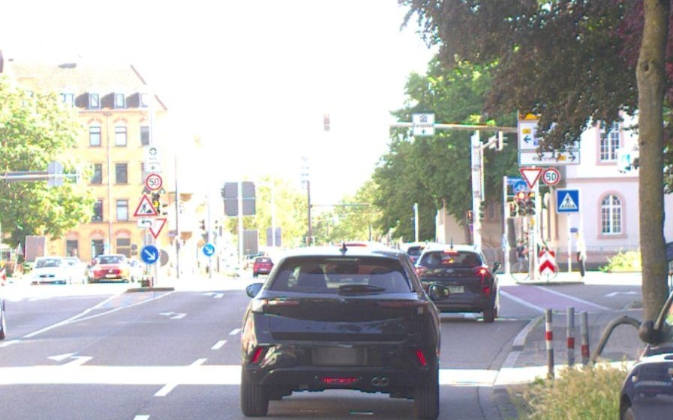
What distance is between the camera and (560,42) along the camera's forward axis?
5141 cm

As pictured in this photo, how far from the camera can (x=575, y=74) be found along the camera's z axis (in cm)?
5165

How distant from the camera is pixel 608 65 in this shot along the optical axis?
170ft

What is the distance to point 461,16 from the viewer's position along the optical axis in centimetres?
5045

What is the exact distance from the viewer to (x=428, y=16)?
50.7 m

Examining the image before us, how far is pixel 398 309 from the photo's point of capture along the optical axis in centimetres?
2194

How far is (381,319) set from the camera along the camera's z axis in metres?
21.9

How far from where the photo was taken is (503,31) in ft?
164
